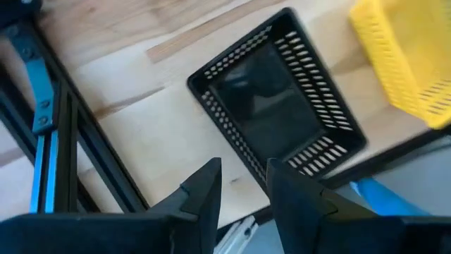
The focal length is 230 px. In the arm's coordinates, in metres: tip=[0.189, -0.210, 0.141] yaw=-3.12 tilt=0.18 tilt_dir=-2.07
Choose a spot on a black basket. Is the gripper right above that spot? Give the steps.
Black basket: at (263, 89)
Where the gripper would land: (226, 124)
Gap right in the picture ≈ 0.046 m
Gap up in the picture ≈ 0.033 m
Picture right, in the arm's axes = (cos(yaw), sin(yaw)) = (cos(-3.12), sin(-3.12)) = (-1.000, -0.022)
Picture up, in the arm's axes = (-sin(yaw), cos(yaw)) = (0.022, -1.000)
Move = gap right * picture right + gap up * picture up = 0.046 * (-1.000, -0.022) + 0.033 * (0.022, -1.000) = (-0.045, -0.034) m
Target = tip + move = (0.189, -0.210) + (-0.045, -0.034) = (0.144, -0.244) m
Distance to move = sqrt((-0.045)^2 + (-0.034)^2) = 0.056 m
Lined up (within 0.02 m)? 0.056 >= 0.02, so no
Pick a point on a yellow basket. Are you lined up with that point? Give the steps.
Yellow basket: at (403, 27)
Where the gripper would land: (226, 124)
Gap right in the picture ≈ 0.205 m
Gap up in the picture ≈ 0.103 m
Picture right, in the arm's axes = (cos(yaw), sin(yaw)) = (cos(-3.12), sin(-3.12)) = (-1.000, -0.022)
Picture up, in the arm's axes = (-sin(yaw), cos(yaw)) = (0.022, -1.000)
Move = gap right * picture right + gap up * picture up = 0.205 * (-1.000, -0.022) + 0.103 * (0.022, -1.000) = (-0.203, -0.108) m
Target = tip + move = (0.189, -0.210) + (-0.203, -0.108) = (-0.014, -0.318) m
Distance to move = sqrt((-0.203)^2 + (-0.108)^2) = 0.230 m
Lined up (within 0.02 m)? 0.230 >= 0.02, so no
